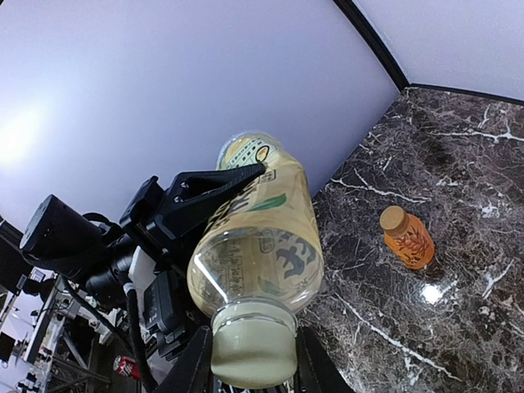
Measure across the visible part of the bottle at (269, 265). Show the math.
Actual size ~ 5.7 cm
Opposite edges: (197, 245), (321, 280)
Size in the image = sqrt((321 - 197)**2 + (280 - 245)**2) = 129 px
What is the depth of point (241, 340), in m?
0.083
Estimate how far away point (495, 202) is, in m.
0.331
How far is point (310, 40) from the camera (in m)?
0.603
